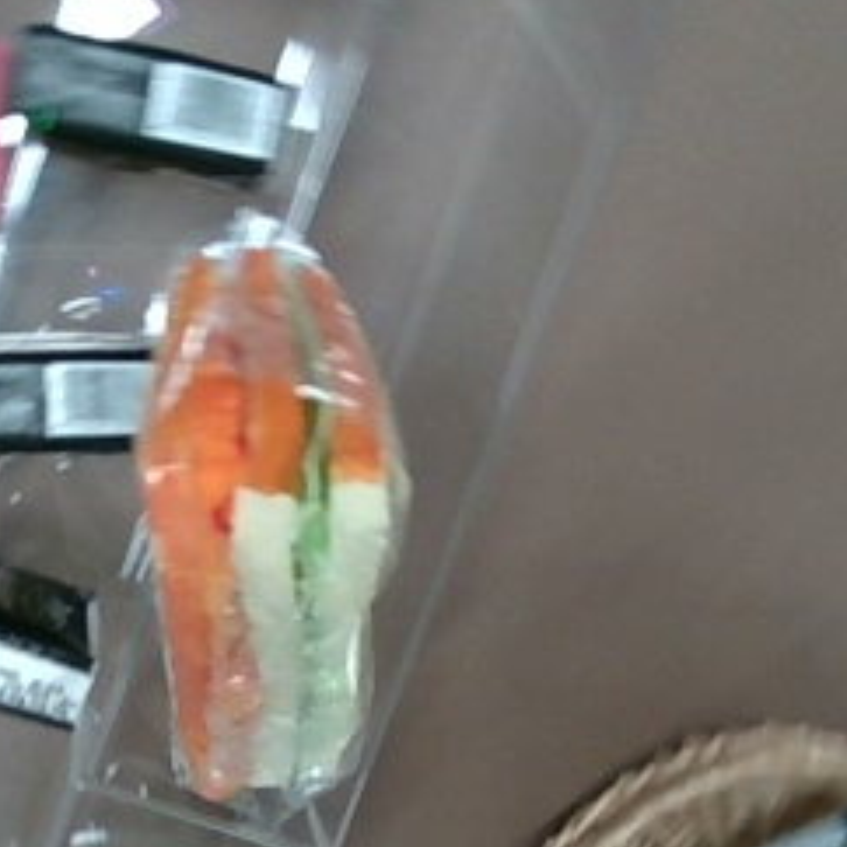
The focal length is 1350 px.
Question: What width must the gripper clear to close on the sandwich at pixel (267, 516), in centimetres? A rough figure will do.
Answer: 6 cm

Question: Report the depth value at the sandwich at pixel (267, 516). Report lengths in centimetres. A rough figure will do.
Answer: 28 cm

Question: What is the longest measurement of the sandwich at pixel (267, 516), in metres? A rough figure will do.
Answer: 0.15 m

